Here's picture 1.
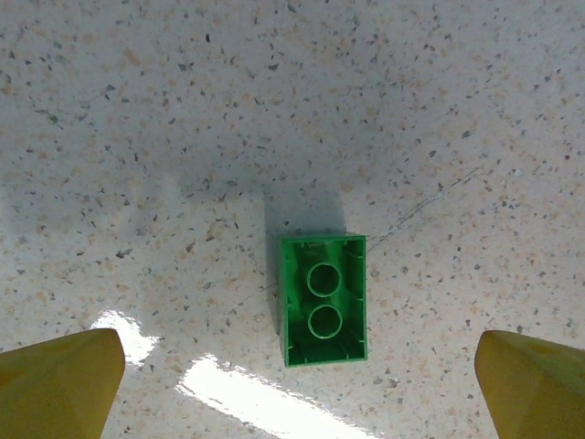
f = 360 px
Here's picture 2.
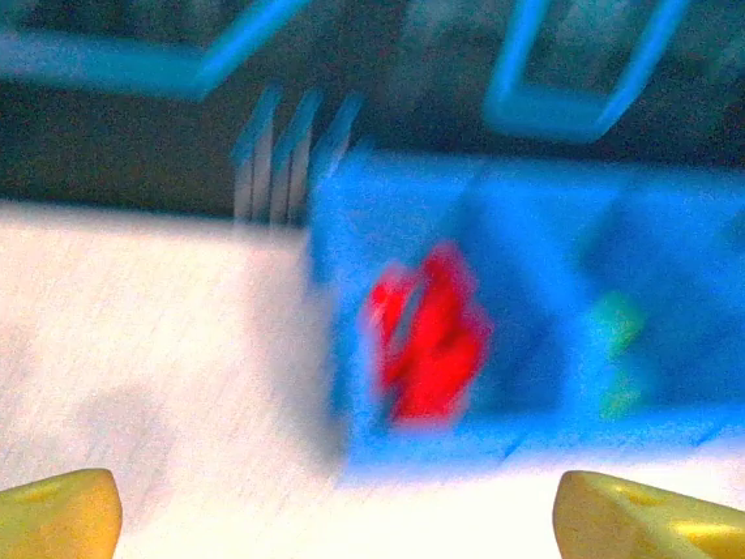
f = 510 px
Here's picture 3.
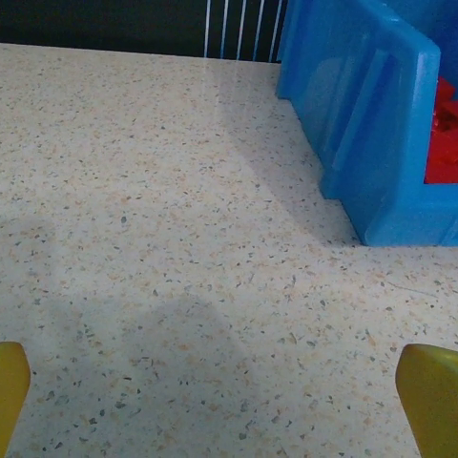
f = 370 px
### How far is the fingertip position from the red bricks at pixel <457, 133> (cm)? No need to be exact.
27 cm

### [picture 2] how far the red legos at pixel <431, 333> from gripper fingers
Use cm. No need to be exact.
33 cm

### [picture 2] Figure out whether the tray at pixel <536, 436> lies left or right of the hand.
Right

